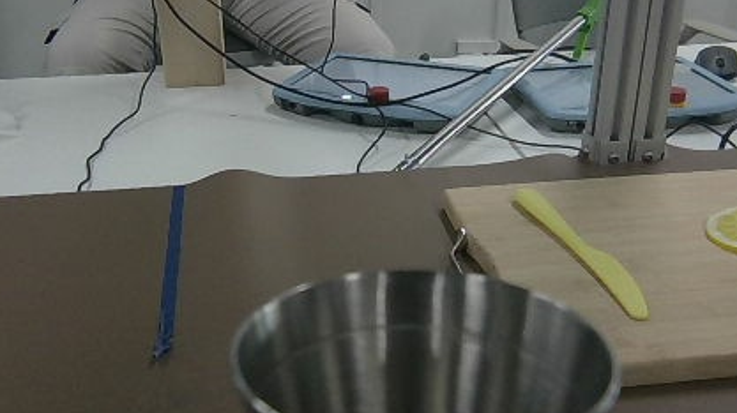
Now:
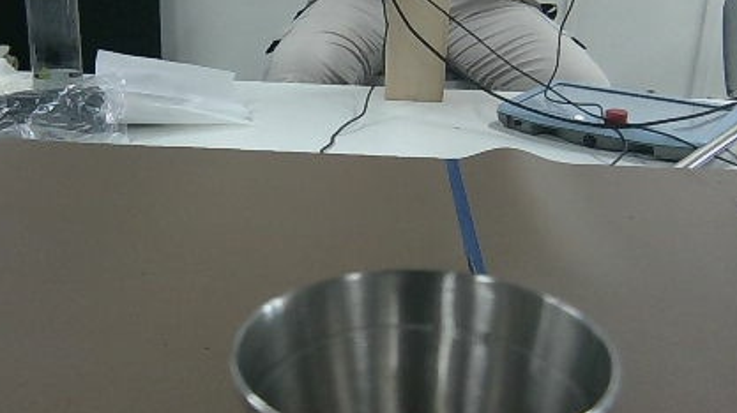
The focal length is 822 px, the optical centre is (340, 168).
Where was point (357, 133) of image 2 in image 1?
[131, 133]
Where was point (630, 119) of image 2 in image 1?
[391, 95]
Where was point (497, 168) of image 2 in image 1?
[220, 195]
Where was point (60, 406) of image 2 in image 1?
out of view
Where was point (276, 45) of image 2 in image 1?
[53, 34]
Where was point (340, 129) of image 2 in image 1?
[112, 130]
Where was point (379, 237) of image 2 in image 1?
[79, 297]
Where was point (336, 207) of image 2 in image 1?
[44, 264]
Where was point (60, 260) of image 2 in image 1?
out of view
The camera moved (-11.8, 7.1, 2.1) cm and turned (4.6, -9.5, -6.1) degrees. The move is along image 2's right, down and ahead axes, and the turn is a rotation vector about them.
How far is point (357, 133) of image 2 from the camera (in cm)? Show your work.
In image 1: (131, 133)
Lens distortion: small
Corrected for the turn = (131, 133) rotated by (-4.6, 9.5, 6.1) degrees = (273, 185)
Disparity in x = 273 − 357 = -84 px
Pixels from centre = 273 − 340 = -67 px
Depth = (focal length × move right − pixels from centre × move ahead) ÷ disparity = (822 × (-11.8) − (-67) × 2.1) ÷ (-84) = (-9699.6 − (-140.7)) ÷ (-84) = -9558.9 ÷ (-84) = 113.8 cm
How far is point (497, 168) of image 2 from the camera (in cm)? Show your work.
In image 1: (220, 195)
Lens distortion: small
Corrected for the turn = (220, 195) rotated by (-4.6, 9.5, 6.1) degrees = (351, 255)
Disparity in x = 351 − 497 = -146 px
Pixels from centre = 351 − 340 = 11 px
Depth = (focal length × move right − pixels from centre × move ahead) ÷ disparity = (822 × (-11.8) − 11 × 2.1) ÷ (-146) = (-9699.6 − 23.1) ÷ (-146) = -9722.7 ÷ (-146) = 66.6 cm
